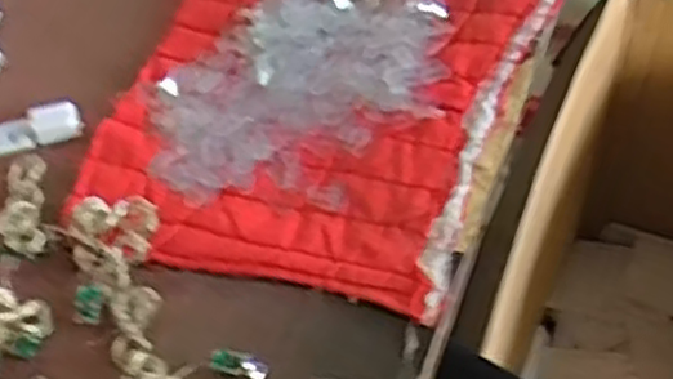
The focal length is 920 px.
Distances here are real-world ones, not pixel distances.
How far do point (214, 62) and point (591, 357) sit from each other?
2.219ft

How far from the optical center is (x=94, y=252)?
1.623 feet

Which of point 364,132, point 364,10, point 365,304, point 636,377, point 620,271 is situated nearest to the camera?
point 365,304

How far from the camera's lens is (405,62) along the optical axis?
0.550m

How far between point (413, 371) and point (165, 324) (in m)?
0.126

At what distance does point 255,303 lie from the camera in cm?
47.1

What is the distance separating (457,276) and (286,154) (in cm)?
12.0

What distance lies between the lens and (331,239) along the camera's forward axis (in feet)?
1.593

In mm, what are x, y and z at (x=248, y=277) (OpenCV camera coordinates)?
(-45, 45, 479)

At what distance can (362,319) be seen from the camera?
46.2 cm

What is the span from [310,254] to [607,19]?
56.0 centimetres

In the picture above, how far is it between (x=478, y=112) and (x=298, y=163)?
0.108 m

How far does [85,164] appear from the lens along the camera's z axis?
531 mm

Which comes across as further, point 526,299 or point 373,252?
point 526,299

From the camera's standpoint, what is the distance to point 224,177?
51.7cm

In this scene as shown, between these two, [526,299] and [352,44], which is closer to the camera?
[352,44]

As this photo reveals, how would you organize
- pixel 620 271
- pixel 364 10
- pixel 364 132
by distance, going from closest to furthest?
pixel 364 132
pixel 364 10
pixel 620 271

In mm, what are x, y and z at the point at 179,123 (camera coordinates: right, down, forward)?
(-92, -39, 544)

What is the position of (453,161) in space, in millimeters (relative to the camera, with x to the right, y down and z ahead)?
(65, -15, 512)

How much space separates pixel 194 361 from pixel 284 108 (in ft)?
0.521

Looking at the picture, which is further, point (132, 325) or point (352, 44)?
point (352, 44)

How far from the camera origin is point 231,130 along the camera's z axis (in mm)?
534

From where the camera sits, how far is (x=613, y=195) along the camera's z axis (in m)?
1.150
